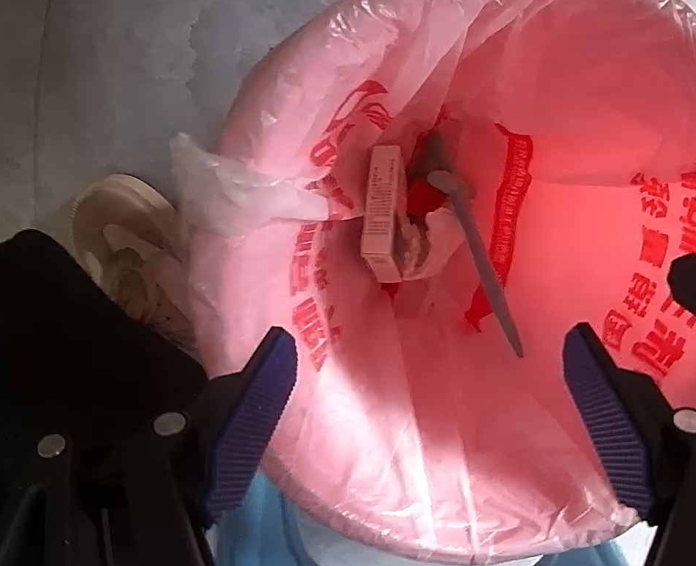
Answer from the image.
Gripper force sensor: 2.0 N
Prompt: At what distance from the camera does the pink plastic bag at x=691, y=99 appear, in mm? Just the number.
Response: 145

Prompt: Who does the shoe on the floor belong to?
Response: I can't tell from the photo who owns the shoe.

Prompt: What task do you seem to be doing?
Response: Putting something in or taking it out of a bin.

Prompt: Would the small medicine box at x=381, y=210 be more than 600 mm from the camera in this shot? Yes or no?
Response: no

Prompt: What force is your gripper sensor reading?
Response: The gripper force sensor reads 2.0 N.

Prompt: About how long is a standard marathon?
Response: About 42.2 kilometres.

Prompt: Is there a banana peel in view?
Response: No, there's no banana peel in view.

